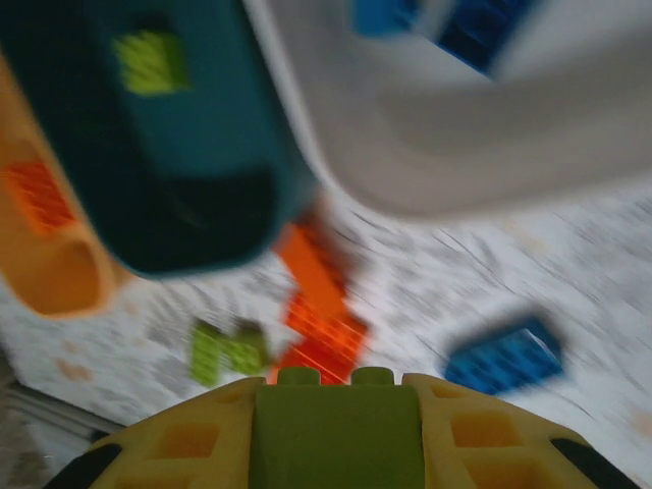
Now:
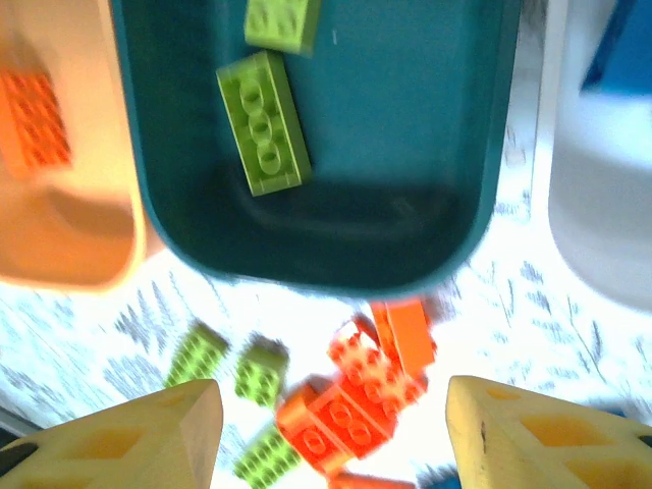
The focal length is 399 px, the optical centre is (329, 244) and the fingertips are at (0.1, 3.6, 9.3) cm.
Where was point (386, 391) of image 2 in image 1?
[335, 343]
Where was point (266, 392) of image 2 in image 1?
[249, 362]
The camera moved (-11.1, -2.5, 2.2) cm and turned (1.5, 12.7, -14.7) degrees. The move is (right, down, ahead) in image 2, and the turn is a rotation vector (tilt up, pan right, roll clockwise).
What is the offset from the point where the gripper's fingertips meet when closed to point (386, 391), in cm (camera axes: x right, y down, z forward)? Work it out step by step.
Same point in image 1: (335, 343)
Lens distortion: small
Without the rotation = (335, 343) rotated by (-1.5, -12.7, 14.7) degrees = (218, 344)
Disparity in x = 218 − 386 = -168 px
Pixels from centre = 218 − 329 = -111 px
Depth = (focal length × move right − pixels from centre × move ahead) ÷ disparity = (399 × (-11.1) − (-111) × 2.2) ÷ (-168) = (-4428.9 − (-244.2)) ÷ (-168) = -4184.7 ÷ (-168) = 24.9 cm
Right of the camera = (x − centre x) × depth ÷ focal length = (386 − 329) × 24.9 ÷ 399 = 3.6 cm
Down from the camera = (y − centre y) × depth ÷ focal length = (391 − 244) × 24.9 ÷ 399 = 9.2 cm
Offset = (right, down, depth) − fingertips = (3.6, 9.2, 24.9) − (0.1, 3.6, 9.3) = (3.5, 5.6, 15.6) cm
Is that point where the fingertips would close? no
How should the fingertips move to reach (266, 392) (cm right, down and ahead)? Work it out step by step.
Same point in image 1: (249, 362)
Lens distortion: small
Without the rotation = (249, 362) rotated by (-1.5, -12.7, 14.7) degrees = (119, 345)
Disparity in x = 119 − 266 = -147 px
Pixels from centre = 119 − 329 = -210 px
Depth = (focal length × move right − pixels from centre × move ahead) ÷ disparity = (399 × (-11.1) − (-210) × 2.2) ÷ (-147) = (-4428.9 − (-462)) ÷ (-147) = -3966.9 ÷ (-147) = 27.0 cm
Right of the camera = (x − centre x) × depth ÷ focal length = (266 − 329) × 27.0 ÷ 399 = -4.3 cm
Down from the camera = (y − centre y) × depth ÷ focal length = (392 − 244) × 27.0 ÷ 399 = 10.0 cm
Offset = (right, down, depth) − fingertips = (-4.3, 10.0, 27.0) − (0.1, 3.6, 9.3) = (-4.4, 6.4, 17.7) cm
Is that point where the fingertips would close? no
